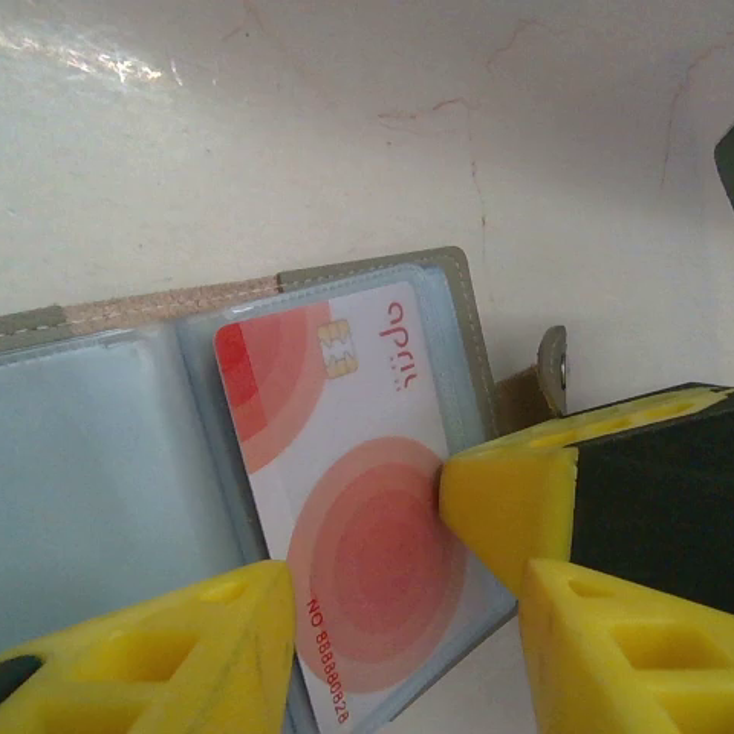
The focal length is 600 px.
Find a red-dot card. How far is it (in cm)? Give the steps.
Pixel: (329, 386)
Endpoints: (309, 303), (416, 691)
Apparent span = sqrt((416 - 309)^2 + (691 - 303)^2) = 402 px
Physical span ≈ 9.1 cm
Depth = focal length * physical span / apparent span = 600 * 9.1 / 402 = 13.6 cm
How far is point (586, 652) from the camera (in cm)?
6.4
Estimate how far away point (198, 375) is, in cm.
10.8
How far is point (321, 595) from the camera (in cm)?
12.0
